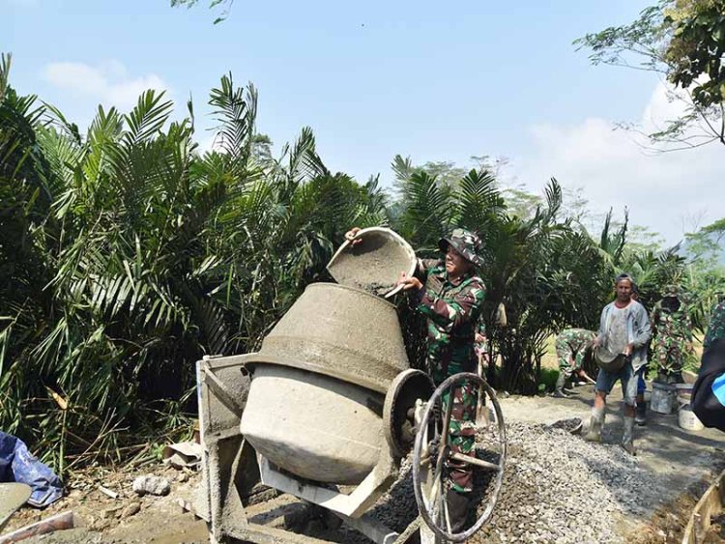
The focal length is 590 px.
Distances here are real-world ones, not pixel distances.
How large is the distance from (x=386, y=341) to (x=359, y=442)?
549mm

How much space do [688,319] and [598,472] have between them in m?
4.10

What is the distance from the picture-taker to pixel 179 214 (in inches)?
214

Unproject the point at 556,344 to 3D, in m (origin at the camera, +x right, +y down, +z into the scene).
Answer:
(2.97, 1.11, 9.05)

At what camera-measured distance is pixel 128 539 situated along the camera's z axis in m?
4.05

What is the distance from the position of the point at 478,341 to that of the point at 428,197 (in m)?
1.99

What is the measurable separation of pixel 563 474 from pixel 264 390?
9.65 ft

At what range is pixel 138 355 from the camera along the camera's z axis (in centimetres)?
540

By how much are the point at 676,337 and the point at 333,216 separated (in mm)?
5031

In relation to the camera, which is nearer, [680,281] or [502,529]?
[502,529]

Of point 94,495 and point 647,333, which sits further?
point 647,333

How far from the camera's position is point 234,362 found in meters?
3.51

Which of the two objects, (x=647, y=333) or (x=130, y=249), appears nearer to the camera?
(x=130, y=249)

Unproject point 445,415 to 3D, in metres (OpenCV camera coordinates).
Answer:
(0.44, 0.77, 3.15)

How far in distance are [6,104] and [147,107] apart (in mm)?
1179

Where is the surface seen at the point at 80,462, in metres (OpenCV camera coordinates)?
(-2.38, 1.61, 4.99)

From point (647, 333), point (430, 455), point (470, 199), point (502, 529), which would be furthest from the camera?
point (470, 199)

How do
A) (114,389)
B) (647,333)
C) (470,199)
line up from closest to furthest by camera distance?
(114,389)
(647,333)
(470,199)

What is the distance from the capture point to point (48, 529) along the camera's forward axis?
13.2ft

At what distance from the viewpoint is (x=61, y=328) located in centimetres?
479

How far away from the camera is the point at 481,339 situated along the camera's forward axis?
707 centimetres

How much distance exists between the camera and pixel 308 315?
314cm

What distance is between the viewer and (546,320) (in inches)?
383
